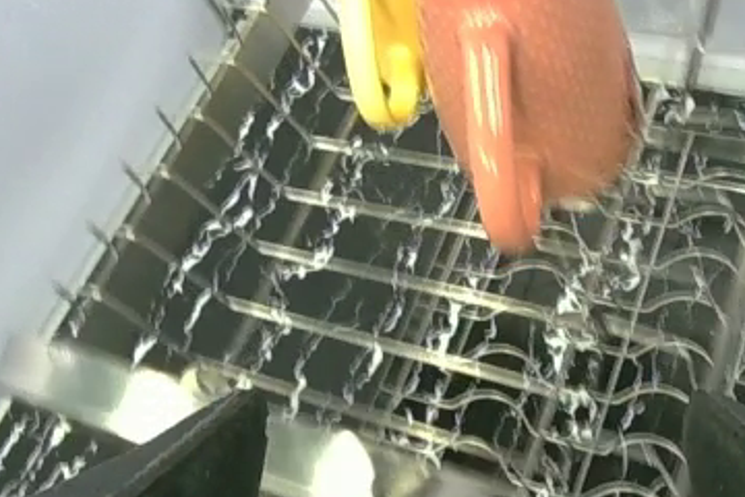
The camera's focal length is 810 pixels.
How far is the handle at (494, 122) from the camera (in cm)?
26.4
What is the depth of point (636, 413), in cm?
63.0
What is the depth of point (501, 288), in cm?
69.8
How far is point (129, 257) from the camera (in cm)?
34.1
